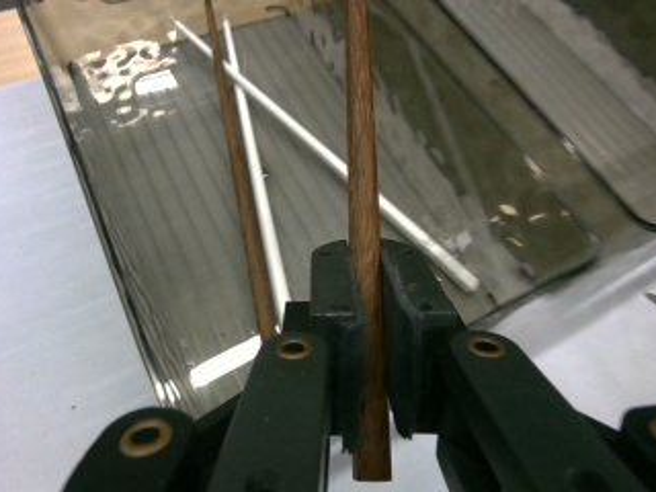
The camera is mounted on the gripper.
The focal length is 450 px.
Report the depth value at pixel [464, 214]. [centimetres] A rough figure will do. 25 centimetres
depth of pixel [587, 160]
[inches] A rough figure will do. 11 inches
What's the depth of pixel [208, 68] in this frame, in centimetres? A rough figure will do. 28 centimetres
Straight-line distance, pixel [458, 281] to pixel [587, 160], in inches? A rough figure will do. 5 inches
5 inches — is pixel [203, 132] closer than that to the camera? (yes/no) no
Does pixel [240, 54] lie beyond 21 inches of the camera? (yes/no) no
